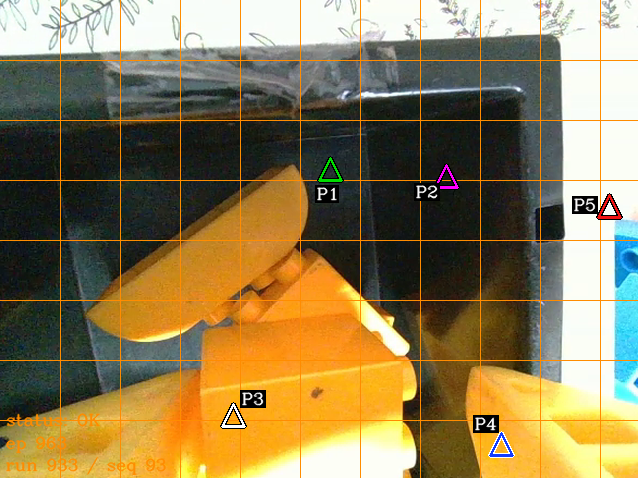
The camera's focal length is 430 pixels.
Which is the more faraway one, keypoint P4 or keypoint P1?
keypoint P1
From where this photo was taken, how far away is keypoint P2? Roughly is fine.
107 mm
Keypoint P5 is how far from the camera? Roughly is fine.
84 mm
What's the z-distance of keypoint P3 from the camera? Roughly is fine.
80 mm
